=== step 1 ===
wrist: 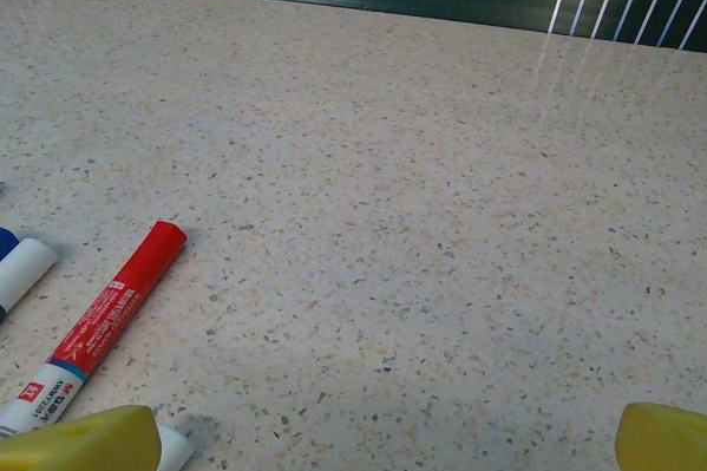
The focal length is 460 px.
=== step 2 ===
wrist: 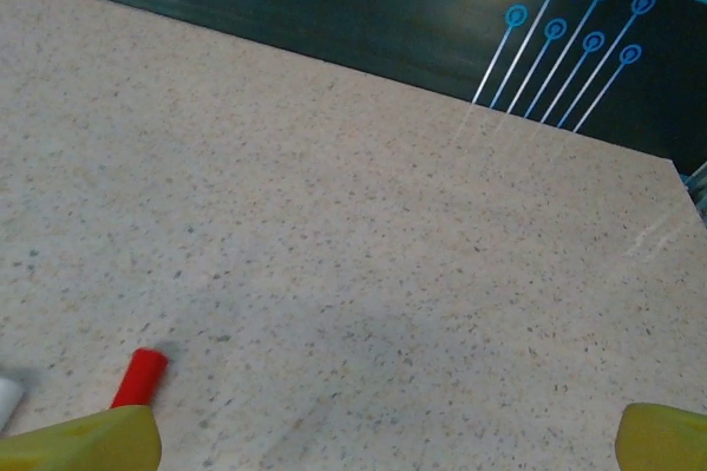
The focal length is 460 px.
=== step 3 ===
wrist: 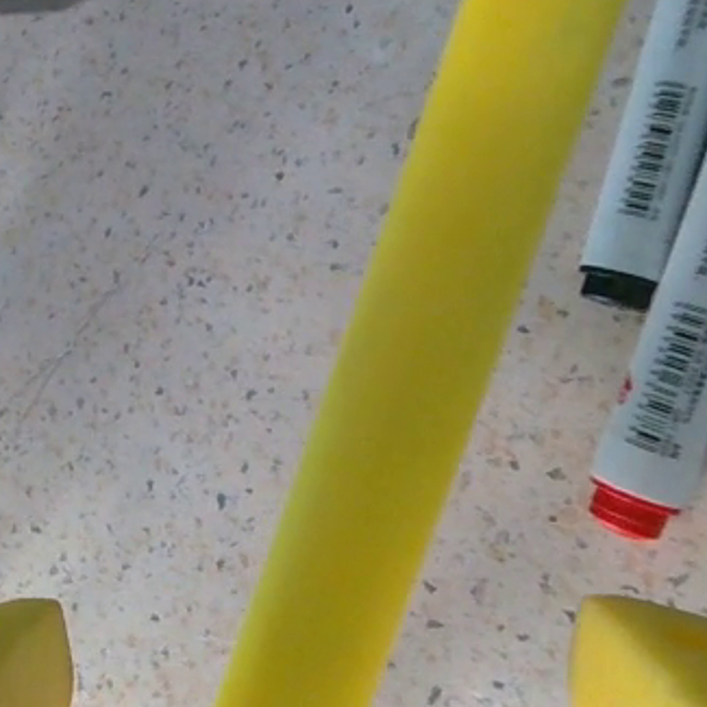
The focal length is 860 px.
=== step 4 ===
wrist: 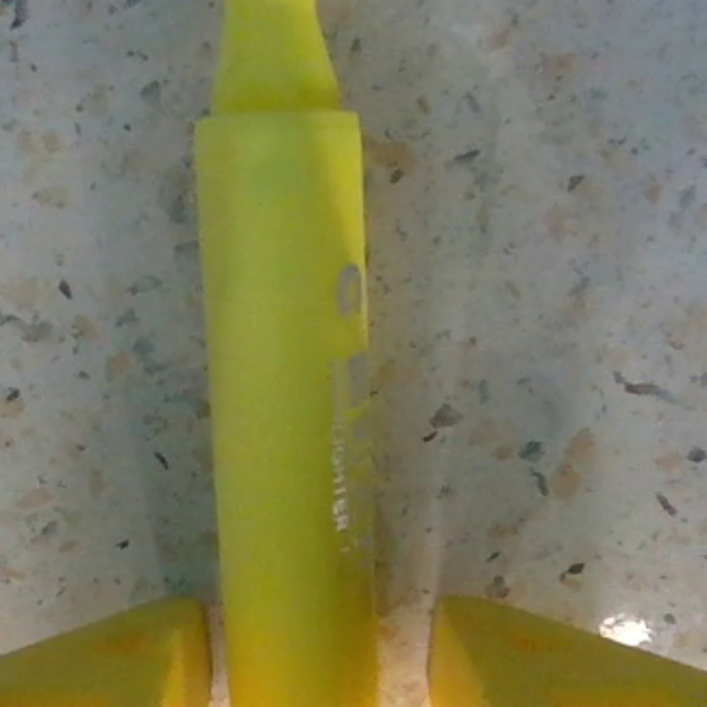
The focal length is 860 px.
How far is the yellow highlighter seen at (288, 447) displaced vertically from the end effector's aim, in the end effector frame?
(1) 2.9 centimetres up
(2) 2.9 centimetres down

1

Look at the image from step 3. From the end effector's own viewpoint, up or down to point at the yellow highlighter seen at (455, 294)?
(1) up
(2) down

1

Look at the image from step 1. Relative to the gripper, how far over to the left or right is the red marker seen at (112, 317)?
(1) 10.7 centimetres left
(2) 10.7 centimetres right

1

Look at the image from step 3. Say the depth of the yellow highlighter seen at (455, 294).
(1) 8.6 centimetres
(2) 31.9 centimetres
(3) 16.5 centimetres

1

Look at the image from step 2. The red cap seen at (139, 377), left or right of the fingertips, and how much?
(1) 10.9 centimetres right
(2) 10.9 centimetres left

2

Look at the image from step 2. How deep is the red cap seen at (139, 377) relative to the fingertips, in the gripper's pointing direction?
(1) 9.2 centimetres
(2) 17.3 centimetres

1

